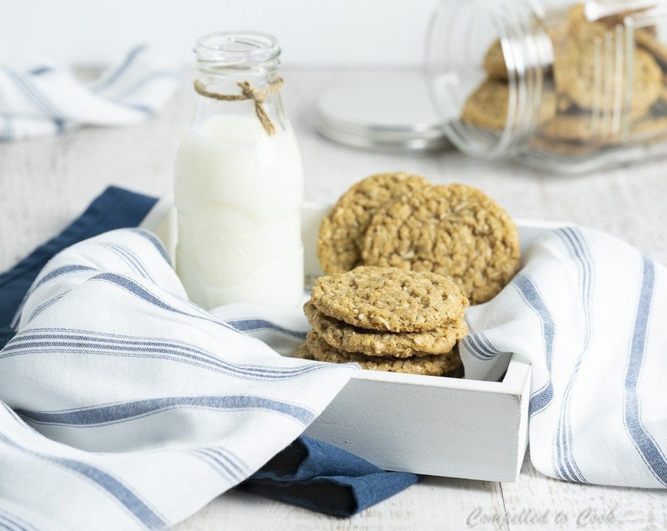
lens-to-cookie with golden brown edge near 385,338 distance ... 65.4 centimetres
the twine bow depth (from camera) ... 73.0 centimetres
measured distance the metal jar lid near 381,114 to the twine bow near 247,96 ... 43.8 centimetres
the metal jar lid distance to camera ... 115.9 centimetres
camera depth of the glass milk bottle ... 74.2 centimetres
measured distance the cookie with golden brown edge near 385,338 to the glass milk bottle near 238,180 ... 13.9 centimetres
